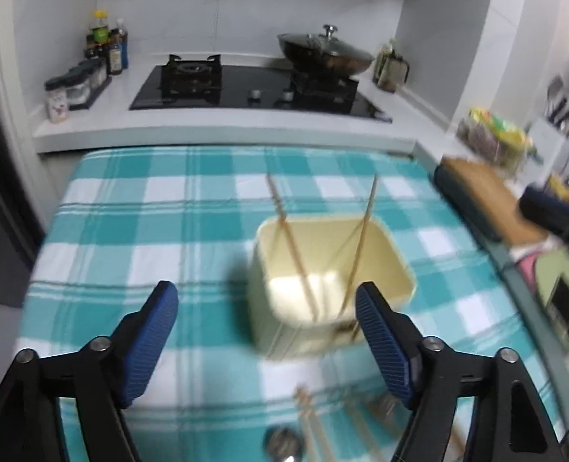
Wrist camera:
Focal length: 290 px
Input: Along the viewing direction, how far away is the point at (445, 307)?
Output: Roughly 0.422 meters from the viewpoint.
Input: Give the depth of the point at (255, 255) relative to the camera.
Output: About 0.317 meters from the camera.
Input: I need to know which is nearer the camera, the point at (275, 392) or the point at (494, 320).
Output: Going with the point at (275, 392).
